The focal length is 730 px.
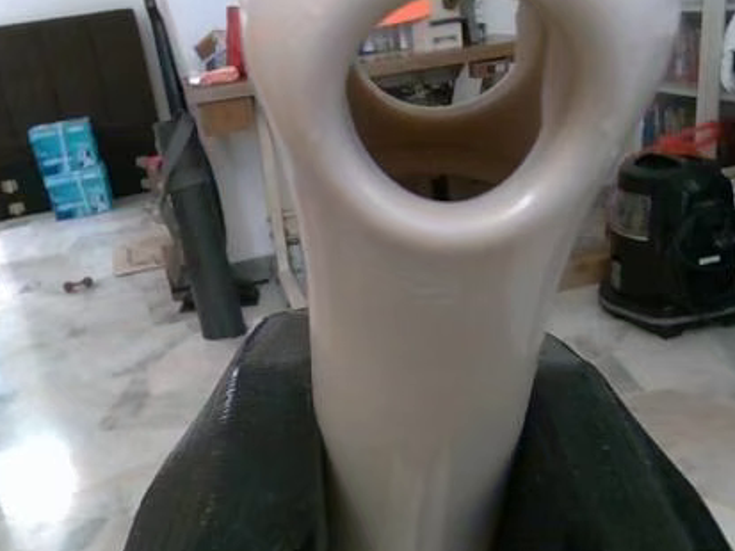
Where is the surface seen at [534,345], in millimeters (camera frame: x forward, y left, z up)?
(62, -14, -6)

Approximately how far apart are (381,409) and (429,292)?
12 mm

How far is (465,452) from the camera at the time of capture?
0.07 meters

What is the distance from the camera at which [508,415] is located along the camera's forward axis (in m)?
0.06

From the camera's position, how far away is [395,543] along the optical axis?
0.07 metres

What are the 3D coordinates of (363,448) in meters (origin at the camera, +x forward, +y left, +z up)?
(0.065, 0.000, -0.016)

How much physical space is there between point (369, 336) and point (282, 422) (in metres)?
0.01

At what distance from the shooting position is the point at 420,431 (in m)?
0.06

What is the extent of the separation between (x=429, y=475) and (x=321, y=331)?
17 mm

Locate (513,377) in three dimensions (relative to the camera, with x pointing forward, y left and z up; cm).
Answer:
(6.2, -1.2, -0.9)

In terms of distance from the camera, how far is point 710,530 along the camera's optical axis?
0.07 meters

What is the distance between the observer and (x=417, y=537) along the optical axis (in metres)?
0.07

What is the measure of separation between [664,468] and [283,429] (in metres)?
0.04

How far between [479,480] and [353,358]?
1.9 cm

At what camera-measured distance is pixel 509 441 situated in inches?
2.66

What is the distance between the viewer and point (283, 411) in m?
0.07

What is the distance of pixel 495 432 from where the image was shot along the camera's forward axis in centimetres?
6.5
